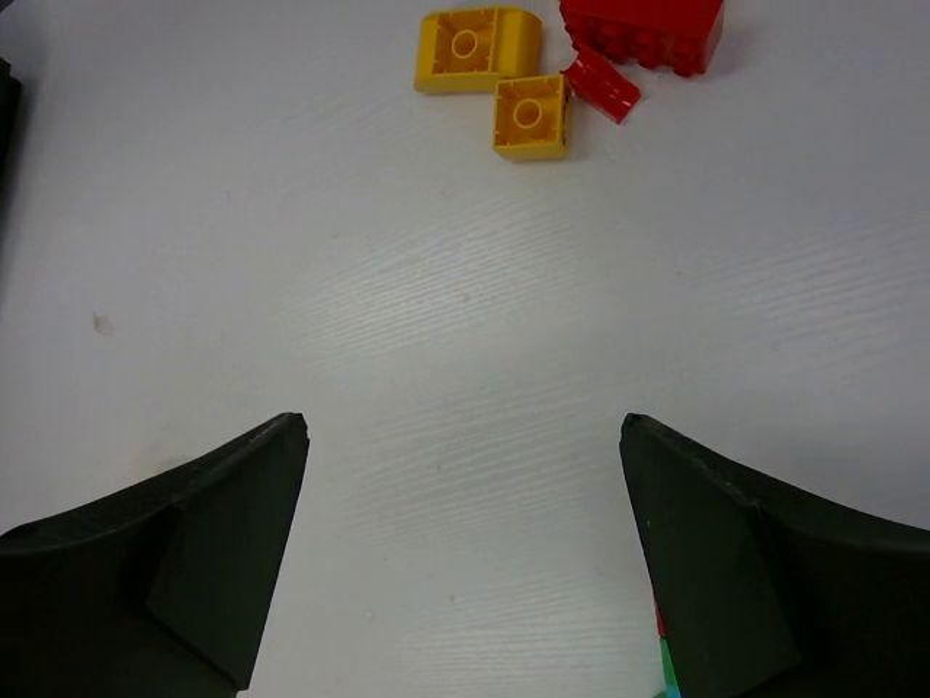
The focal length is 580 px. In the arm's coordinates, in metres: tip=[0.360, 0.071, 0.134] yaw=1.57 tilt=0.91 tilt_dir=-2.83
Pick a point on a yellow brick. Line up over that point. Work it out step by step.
Yellow brick: pixel (480, 47)
Spot straight below the gripper: (568, 387)
Offset right in the image ~ -0.036 m
Offset up in the image ~ 0.159 m
Image right, in the arm's axes = (cos(yaw), sin(yaw)) = (cos(1.57), sin(1.57)) = (0.001, 1.000)
Image up, in the arm's axes = (-sin(yaw), cos(yaw)) = (-1.000, 0.001)
Move = offset right * image right + offset up * image up = -0.036 * (0.001, 1.000) + 0.159 * (-1.000, 0.001) = (-0.159, -0.036) m
Target = tip + move = (0.360, 0.071) + (-0.159, -0.036) = (0.201, 0.035) m
Length of the move = sqrt((-0.159)**2 + (-0.036)**2) = 0.163 m
Lined up to begin with (within 0.02 m)? 0.163 >= 0.02, so no
